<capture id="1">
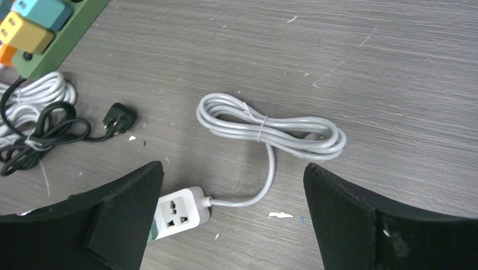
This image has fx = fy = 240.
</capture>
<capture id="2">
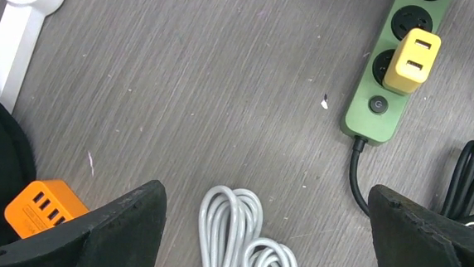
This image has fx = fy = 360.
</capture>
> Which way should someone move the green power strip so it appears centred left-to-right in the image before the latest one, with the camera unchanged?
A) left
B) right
B
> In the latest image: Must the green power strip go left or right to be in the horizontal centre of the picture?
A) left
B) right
A
